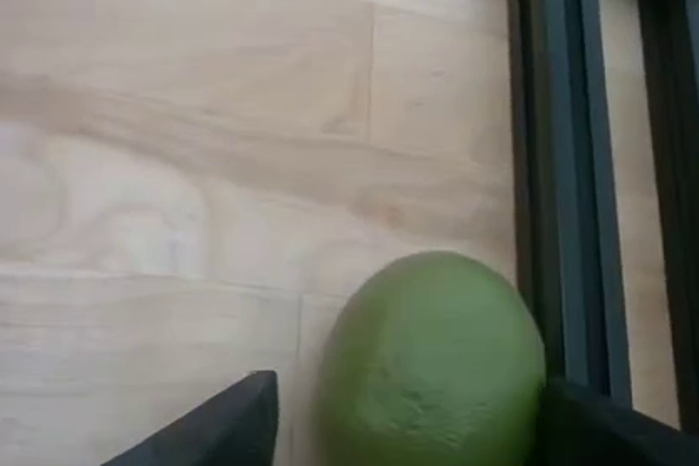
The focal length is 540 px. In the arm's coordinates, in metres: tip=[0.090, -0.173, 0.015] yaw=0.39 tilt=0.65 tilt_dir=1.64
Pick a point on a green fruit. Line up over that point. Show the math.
Green fruit: at (433, 372)
Where the gripper would land: (419, 394)
Error right in the image ≈ 0.000 m
Error up in the image ≈ 0.003 m
Image right, in the arm's axes = (cos(yaw), sin(yaw)) = (cos(0.39), sin(0.39)) = (0.925, 0.380)
Image up, in the arm's axes = (-sin(yaw), cos(yaw)) = (-0.380, 0.925)
Move = error right × image right + error up × image up = 0.000 × (0.925, 0.380) + 0.003 × (-0.380, 0.925) = (-0.001, 0.003) m
New position = tip + move = (0.090, -0.173) + (-0.001, 0.003) = (0.089, -0.170) m
Distance to move = √((-0.001)² + 0.003²) = 0.003 m
Lined up before the move (within 0.02 m)? 0.003 < 0.02, so yes
